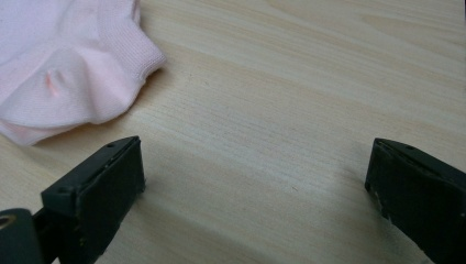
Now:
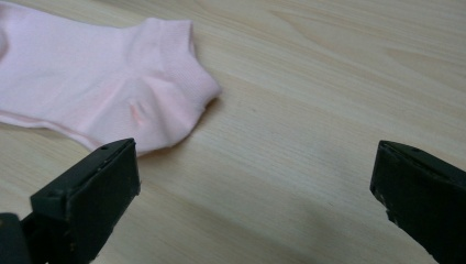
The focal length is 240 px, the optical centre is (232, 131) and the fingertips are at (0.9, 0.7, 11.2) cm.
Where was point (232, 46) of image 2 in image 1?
[187, 16]
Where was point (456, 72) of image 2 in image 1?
[441, 37]
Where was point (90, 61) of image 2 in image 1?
[18, 33]
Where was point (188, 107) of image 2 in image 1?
[126, 79]
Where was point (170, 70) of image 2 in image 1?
[106, 38]
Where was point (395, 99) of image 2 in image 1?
[372, 67]
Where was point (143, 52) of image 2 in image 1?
[77, 20]
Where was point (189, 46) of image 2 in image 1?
[133, 13]
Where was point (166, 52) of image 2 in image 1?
[104, 18]
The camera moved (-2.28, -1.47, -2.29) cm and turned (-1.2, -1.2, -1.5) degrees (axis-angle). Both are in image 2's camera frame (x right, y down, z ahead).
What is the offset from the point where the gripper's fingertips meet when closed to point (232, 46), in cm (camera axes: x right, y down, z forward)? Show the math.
Same point in image 1: (187, 16)
Lens distortion: small
Without the rotation = (187, 16) rotated by (1.2, 1.2, 1.5) degrees = (195, 9)
Disparity in x = 195 - 232 = -37 px
Pixels from centre = 195 - 232 = -37 px
Depth = (focal length * move right - pixels from centre * move ahead) / disparity = (240 * (-2.28) - (-37) * (-2.29)) / (-37) = (-547.2 - 84.73) / (-37) = -631.93 / (-37) = 17.1 cm
Right of the camera = (x - centre x) * depth / focal length = (232 - 232) * 17.1 / 240 = 0.0 cm
Down from the camera = (y - centre y) * depth / focal length = (46 - 131) * 17.1 / 240 = -6.1 cm
Offset = (right, down, depth) - fingertips = (0.0, -6.1, 17.1) - (0.9, 0.7, 11.2) = (-0.9, -6.8, 5.9) cm
Between the fingers? no
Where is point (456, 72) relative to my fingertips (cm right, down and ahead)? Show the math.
Same point in image 1: (441, 37)
Lens distortion: small
Without the rotation = (441, 37) rotated by (1.2, 1.2, 1.5) degrees = (454, 35)
Disparity in y = 35 - 72 = -37 px
Pixels from centre = 35 - 131 = -96 px
Depth = (focal length * move down - pixels from centre * move ahead) / disparity = (240 * (-1.47) - (-96) * (-2.29)) / (-37) = (-352.8 - 219.84) / (-37) = -572.64 / (-37) = 15.5 cm
Right of the camera ≈ 14.6 cm
Down from the camera ≈ -3.9 cm
Offset = (right, down, depth) - fingertips = (14.6, -3.9, 15.5) - (0.9, 0.7, 11.2) = (13.7, -4.6, 4.3) cm
Between the fingers? no
